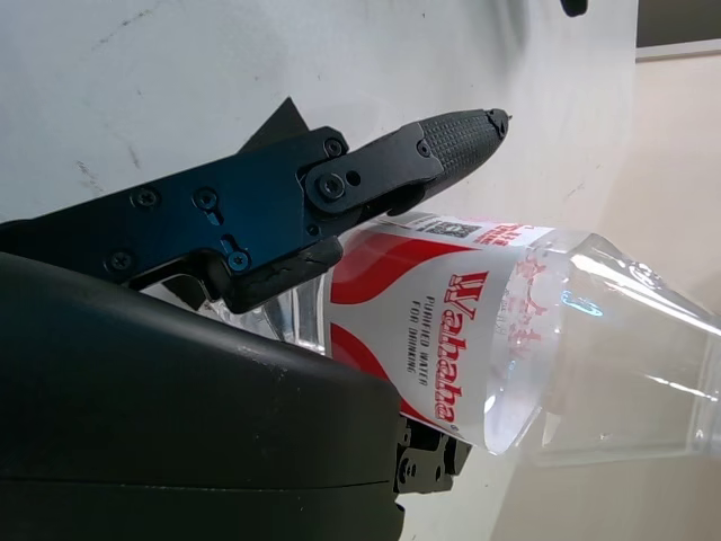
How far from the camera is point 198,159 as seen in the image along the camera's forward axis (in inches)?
6.08

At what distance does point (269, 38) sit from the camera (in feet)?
0.565

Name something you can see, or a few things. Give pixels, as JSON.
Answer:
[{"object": "label", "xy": [451, 339]}]
